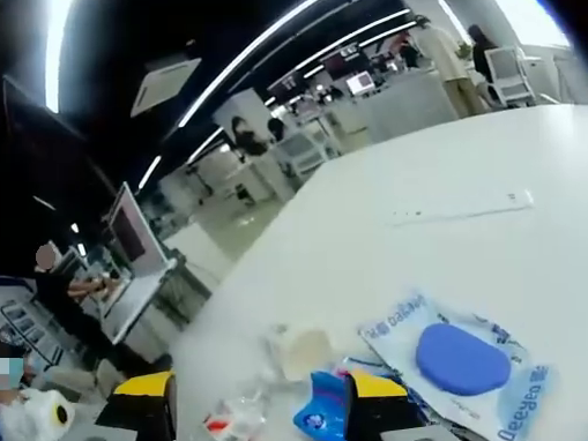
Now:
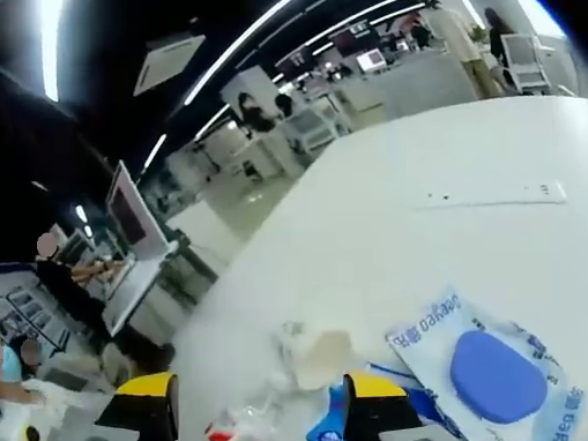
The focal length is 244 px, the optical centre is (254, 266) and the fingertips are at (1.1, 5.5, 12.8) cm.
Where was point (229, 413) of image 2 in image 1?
[225, 403]
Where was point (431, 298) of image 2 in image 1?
[398, 298]
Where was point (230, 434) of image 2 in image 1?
[226, 422]
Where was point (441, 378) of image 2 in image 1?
[407, 361]
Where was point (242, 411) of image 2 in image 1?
[236, 400]
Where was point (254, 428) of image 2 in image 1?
[247, 417]
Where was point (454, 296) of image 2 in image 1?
[420, 296]
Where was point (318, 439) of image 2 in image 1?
[303, 421]
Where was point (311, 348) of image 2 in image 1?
[294, 343]
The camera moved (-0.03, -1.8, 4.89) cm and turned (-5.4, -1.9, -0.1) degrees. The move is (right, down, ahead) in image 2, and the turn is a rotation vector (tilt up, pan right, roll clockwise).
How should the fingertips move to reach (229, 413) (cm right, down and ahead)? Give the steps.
Match in image 1: (225, 403)
Lens distortion: too large to triangulate
Depth ≈ 22.9 cm
Right of the camera ≈ -2.7 cm
Down from the camera ≈ 15.9 cm
Offset = (right, down, depth) − fingertips = (-2.7, 15.9, 22.9) − (1.1, 5.5, 12.8) = (-3.8, 10.4, 10.1) cm
Between the fingers? no
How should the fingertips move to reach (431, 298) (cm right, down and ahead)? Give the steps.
Match in image 1: (398, 298)
Lens distortion: too large to triangulate
Depth ≈ 22.8 cm
Right of the camera ≈ 20.6 cm
Down from the camera ≈ 3.7 cm
Offset = (right, down, depth) − fingertips = (20.6, 3.7, 22.8) − (1.1, 5.5, 12.8) = (19.5, -1.8, 10.0) cm
Between the fingers? no
